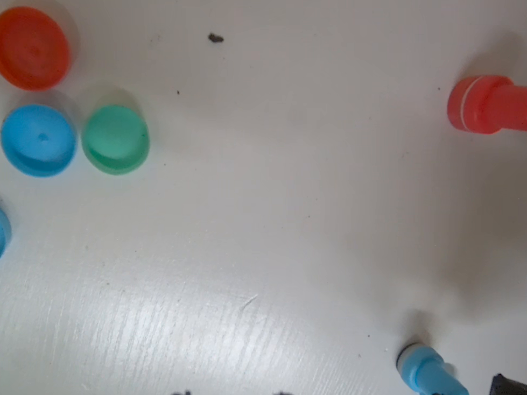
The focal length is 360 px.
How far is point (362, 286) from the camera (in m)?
0.203
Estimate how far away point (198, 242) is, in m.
0.172
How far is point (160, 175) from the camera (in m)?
0.160
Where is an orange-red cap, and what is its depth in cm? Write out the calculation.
Location: (27, 41)
Edge pixels: (2, 75), (55, 22)
Size in pixels = sqrt((55 - 2)^2 + (75 - 22)^2) = 75 px
True size ≈ 2.7 cm
Distance = focal length * true size / size in pixels = 360 * 2.7 / 75 = 13.0 cm
